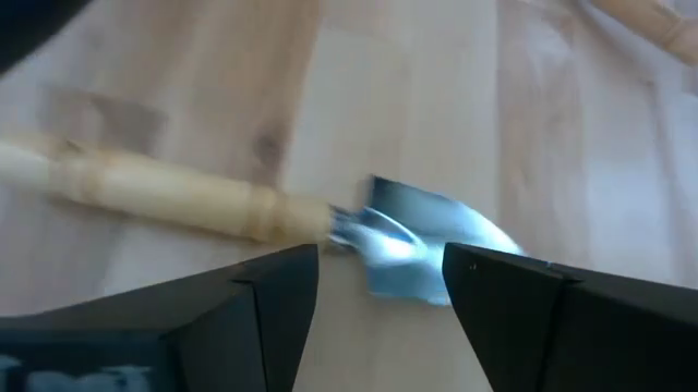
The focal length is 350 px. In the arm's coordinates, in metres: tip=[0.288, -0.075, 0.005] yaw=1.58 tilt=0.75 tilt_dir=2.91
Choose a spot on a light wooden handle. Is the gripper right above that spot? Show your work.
Light wooden handle: pixel (165, 197)
Where the gripper would land: (371, 269)
Gap right in the picture ≈ -0.069 m
Gap up in the picture ≈ 0.020 m
Picture right, in the arm's axes = (cos(yaw), sin(yaw)) = (cos(1.58), sin(1.58)) = (-0.009, 1.000)
Picture up, in the arm's axes = (-sin(yaw), cos(yaw)) = (-1.000, -0.009)
Move = gap right · picture right + gap up · picture up = -0.069 · (-0.009, 1.000) + 0.020 · (-1.000, -0.009) = (-0.019, -0.069) m
New position = tip + move = (0.288, -0.075) + (-0.019, -0.069) = (0.269, -0.144) m
Distance to move = √((-0.019)² + (-0.069)²) = 0.072 m
Lined up (within 0.02 m)? 0.072 ≥ 0.02, so no
